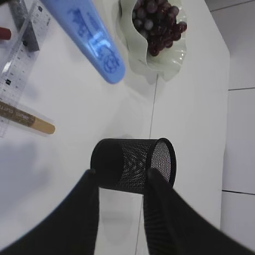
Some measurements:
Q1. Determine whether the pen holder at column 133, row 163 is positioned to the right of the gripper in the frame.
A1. yes

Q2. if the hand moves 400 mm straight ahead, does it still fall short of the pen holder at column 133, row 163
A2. no

